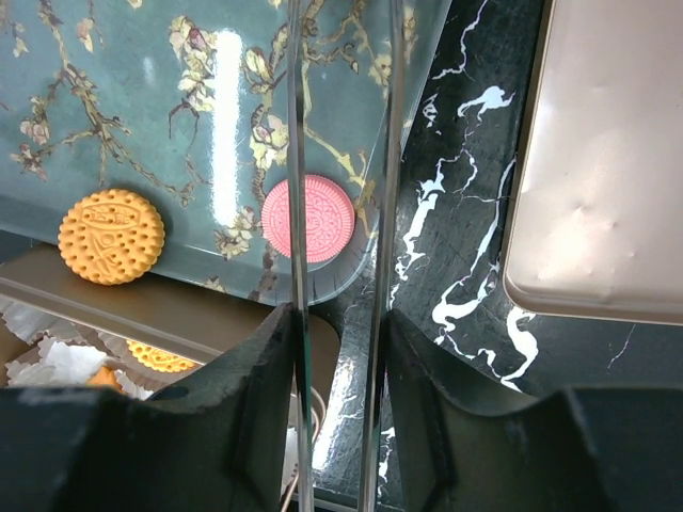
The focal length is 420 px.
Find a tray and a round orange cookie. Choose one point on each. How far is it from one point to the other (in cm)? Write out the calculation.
Tray: at (155, 98), depth ~ 19.0 cm
Round orange cookie: at (112, 229), depth ~ 20.2 cm
Offset across the image ~ 6.5 cm
Depth offset = 20.2 - 19.0 = 1.2 cm
Straight-line distance = sqrt(offset across the image**2 + depth offset**2) = sqrt(6.5**2 + 1.2**2) = 6.6 cm
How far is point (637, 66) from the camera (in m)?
0.166
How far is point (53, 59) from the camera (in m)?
0.187
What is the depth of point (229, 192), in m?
0.207
